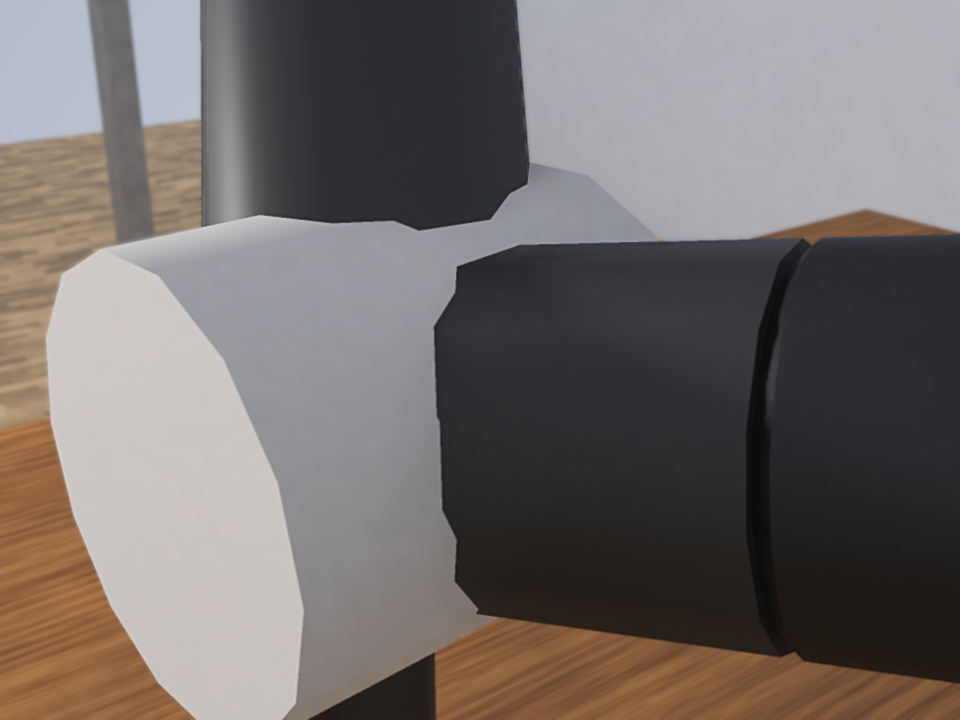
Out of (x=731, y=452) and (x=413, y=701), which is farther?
(x=413, y=701)

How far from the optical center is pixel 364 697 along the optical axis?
14.74 inches

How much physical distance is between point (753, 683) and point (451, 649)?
0.454 ft

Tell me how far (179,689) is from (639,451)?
0.088 meters

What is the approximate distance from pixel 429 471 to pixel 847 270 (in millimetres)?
59

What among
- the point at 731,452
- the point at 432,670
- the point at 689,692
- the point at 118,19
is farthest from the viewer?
the point at 118,19

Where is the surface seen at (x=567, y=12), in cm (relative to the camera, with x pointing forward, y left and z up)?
(384.6, -28.2, 112.1)

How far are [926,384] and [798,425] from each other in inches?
0.58

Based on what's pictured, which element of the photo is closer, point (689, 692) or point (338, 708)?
point (338, 708)

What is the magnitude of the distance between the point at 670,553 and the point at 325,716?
0.839 feet

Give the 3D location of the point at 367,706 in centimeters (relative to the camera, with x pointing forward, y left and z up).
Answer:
(37.6, 3.5, -10.9)

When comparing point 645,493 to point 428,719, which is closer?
point 645,493

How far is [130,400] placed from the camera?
17.2 centimetres

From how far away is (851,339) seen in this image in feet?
0.452

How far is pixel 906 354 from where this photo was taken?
0.440 feet

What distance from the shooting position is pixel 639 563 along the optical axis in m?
0.151

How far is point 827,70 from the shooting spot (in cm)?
280.6

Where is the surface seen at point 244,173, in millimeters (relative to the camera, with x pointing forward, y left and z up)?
(186, 37, 29)

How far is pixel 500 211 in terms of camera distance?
7.40 inches

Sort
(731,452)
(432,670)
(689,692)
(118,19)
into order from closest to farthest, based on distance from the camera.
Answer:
(731,452) → (432,670) → (689,692) → (118,19)

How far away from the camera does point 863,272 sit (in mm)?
144

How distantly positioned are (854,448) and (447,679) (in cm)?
42.9

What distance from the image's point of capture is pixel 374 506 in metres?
0.154
